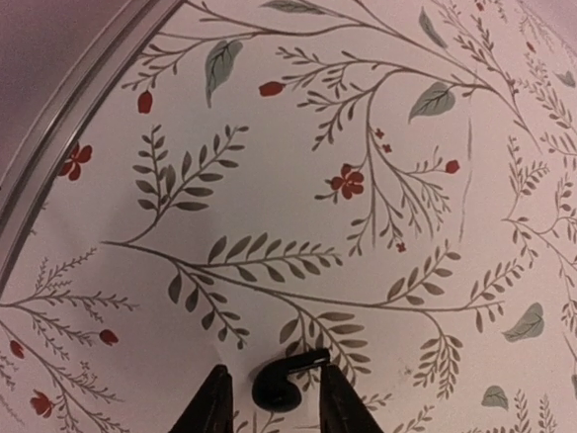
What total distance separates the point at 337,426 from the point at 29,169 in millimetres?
145

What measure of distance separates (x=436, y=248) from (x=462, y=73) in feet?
0.30

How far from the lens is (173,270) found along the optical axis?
0.372 ft

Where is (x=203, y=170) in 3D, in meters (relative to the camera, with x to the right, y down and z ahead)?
(-0.031, -0.017, 0.120)

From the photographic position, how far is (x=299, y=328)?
0.12 m

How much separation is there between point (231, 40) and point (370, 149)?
0.07m

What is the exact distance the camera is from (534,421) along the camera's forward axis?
0.420 ft

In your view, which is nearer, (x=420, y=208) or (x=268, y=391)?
(x=268, y=391)

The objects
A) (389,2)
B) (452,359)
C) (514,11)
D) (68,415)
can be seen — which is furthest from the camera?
(514,11)

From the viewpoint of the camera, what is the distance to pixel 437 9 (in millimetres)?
152

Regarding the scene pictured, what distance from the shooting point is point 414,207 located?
13.1 cm

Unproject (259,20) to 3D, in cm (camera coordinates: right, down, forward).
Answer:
(-1.2, -8.7, 13.3)

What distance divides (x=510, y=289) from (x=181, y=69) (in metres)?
0.18

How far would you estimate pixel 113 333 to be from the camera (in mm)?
106

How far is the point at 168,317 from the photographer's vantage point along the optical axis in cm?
11.1

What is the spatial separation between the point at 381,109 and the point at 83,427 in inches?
7.10

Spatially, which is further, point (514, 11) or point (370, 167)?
point (514, 11)

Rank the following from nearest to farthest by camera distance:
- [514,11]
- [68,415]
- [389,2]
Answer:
1. [68,415]
2. [389,2]
3. [514,11]

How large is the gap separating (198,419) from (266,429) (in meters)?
0.06

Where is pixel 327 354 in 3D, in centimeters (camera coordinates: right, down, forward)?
(1.4, 4.9, 11.4)

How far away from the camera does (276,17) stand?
0.13 metres

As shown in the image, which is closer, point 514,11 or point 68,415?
point 68,415

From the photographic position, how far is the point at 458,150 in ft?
0.46
